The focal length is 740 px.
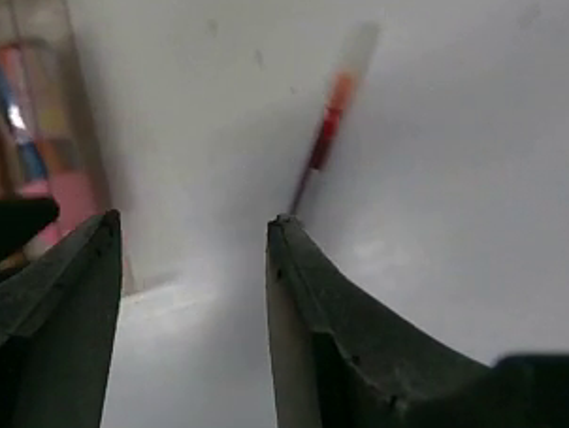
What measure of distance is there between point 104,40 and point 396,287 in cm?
24.1

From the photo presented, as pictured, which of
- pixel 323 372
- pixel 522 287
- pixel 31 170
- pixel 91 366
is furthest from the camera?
pixel 31 170

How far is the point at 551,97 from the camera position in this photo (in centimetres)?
37.4

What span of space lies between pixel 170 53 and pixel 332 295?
374 millimetres

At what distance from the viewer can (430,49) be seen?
1.291 ft

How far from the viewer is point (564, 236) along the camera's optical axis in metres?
0.374

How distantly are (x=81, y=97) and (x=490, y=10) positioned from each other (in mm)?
256

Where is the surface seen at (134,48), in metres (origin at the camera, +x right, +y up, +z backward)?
(-0.096, 0.106, -0.460)

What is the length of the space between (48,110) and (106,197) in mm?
67

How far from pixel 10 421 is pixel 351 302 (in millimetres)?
45

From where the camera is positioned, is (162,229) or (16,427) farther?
(162,229)

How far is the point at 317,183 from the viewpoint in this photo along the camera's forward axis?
16.42 inches

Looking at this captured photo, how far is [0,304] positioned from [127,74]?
0.387 m

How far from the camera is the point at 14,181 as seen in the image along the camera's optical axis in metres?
0.493

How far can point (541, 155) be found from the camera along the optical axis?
37.6 cm

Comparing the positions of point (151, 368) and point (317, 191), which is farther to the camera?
point (151, 368)

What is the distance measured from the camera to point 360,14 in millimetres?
407

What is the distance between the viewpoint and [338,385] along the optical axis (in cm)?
7.2

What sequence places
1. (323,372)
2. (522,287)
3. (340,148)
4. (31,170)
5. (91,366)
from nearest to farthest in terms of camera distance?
(323,372) → (91,366) → (522,287) → (340,148) → (31,170)

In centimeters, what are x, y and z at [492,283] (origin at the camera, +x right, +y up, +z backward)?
(10.3, -3.4, -38.6)

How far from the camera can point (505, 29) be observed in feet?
1.246

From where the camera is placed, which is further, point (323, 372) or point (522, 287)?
point (522, 287)

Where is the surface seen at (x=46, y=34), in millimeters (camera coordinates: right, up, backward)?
(-162, 121, -481)
